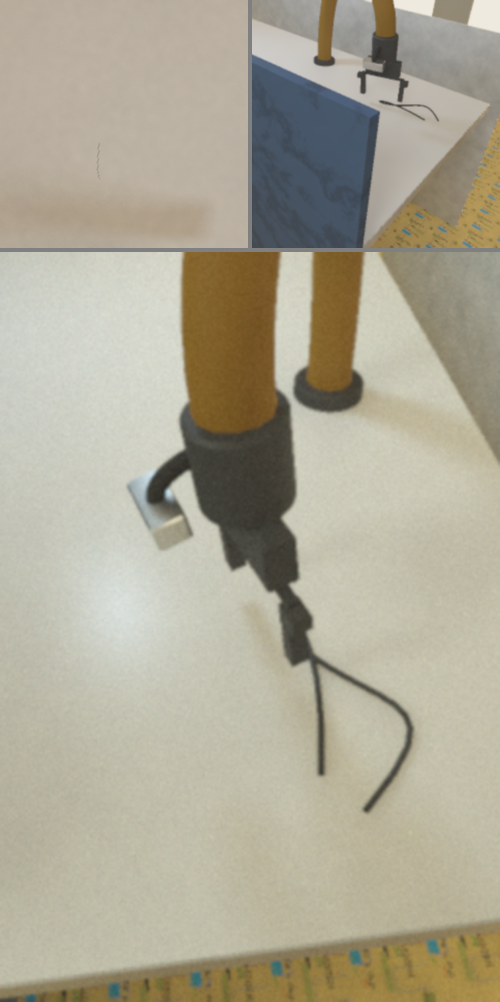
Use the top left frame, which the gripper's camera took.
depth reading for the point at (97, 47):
15.1 cm
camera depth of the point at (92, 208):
16.7 cm
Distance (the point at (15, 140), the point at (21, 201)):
2.7 cm
